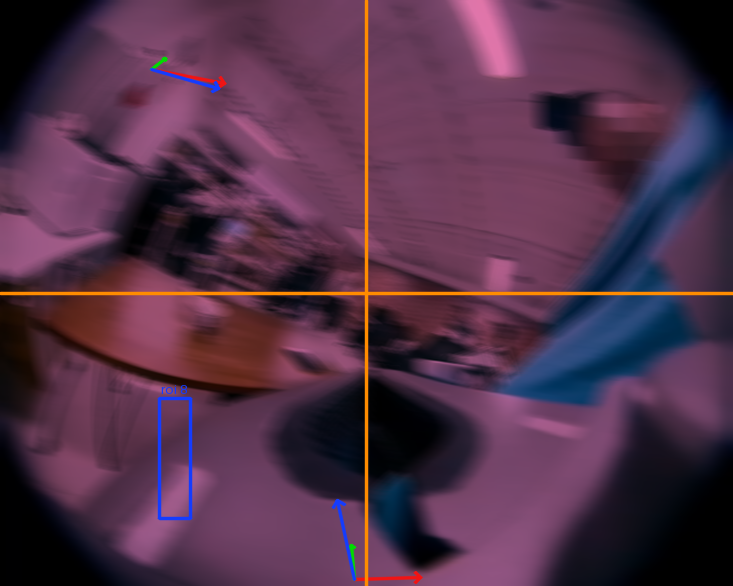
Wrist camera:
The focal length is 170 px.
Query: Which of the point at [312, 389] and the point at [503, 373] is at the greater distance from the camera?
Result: Between the point at [312, 389] and the point at [503, 373], the object deeper in the scene is the point at [503, 373].
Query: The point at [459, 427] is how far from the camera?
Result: The depth of the point at [459, 427] is 1.9in.
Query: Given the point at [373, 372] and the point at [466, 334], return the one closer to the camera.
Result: In the depth comparison of the point at [373, 372] and the point at [466, 334], the closer one is the point at [373, 372].
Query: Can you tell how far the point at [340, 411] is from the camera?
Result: From the lens, the point at [340, 411] is about 2.9in away.
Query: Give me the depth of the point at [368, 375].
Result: Seen from the camera, the point at [368, 375] lies at a depth of 3.8in.
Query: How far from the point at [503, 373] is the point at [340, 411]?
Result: The segment joining the point at [340, 411] and the point at [503, 373] has a length of 11.4in.
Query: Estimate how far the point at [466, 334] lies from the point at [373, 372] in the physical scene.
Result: The segment joining the point at [373, 372] and the point at [466, 334] has a length of 70.5in.
